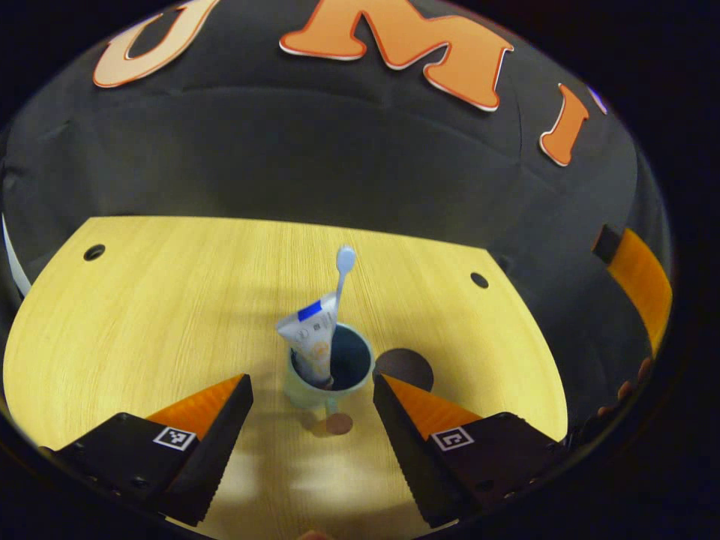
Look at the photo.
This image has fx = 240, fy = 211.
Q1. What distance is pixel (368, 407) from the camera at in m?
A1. 0.257m.

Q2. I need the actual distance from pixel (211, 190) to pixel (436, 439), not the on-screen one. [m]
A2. 0.497m.

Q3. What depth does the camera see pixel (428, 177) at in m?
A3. 0.453m.

